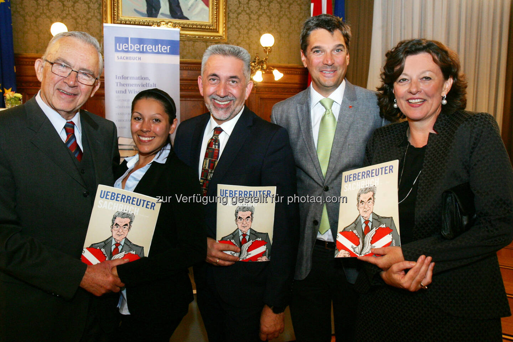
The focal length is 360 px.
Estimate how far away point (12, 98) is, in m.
4.348
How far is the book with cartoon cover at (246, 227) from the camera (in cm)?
152.3
